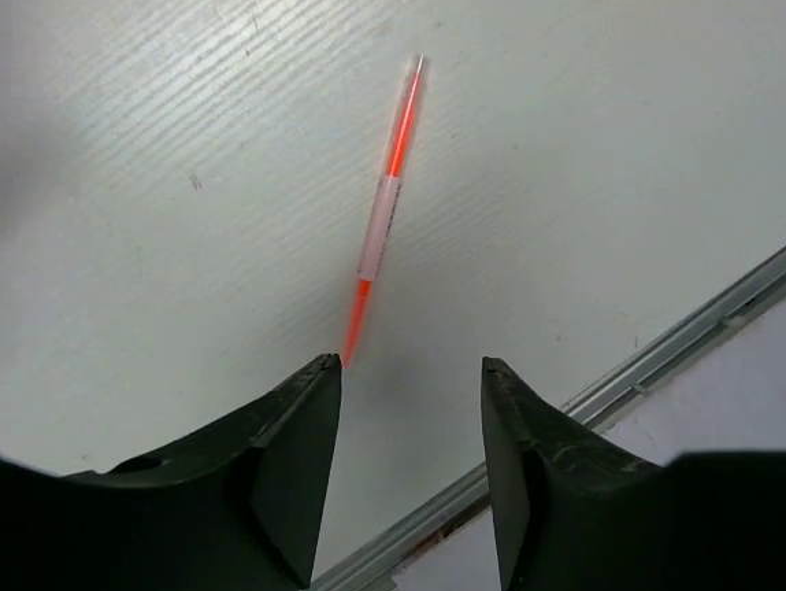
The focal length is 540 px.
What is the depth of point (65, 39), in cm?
20.6
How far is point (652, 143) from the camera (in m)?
0.265
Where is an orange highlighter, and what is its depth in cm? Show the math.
Pixel: (390, 183)
Opposite edges: (344, 366), (421, 56)
Size in the image = sqrt((421 - 344)^2 + (366 - 56)^2) = 319 px
True size: about 14.7 cm
Distance = focal length * true size / size in the image = 540 * 14.7 / 319 = 24.9 cm
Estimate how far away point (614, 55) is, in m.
0.249
